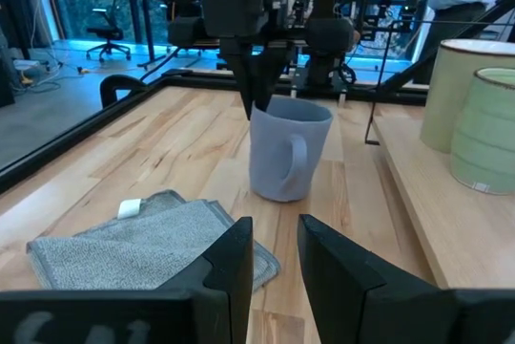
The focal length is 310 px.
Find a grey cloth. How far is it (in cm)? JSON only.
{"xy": [133, 251], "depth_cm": 25.5}
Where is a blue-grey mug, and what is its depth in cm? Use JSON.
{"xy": [290, 127], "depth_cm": 30.1}
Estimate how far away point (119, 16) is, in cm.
470.8
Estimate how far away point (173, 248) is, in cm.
27.3
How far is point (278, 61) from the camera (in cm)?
31.1
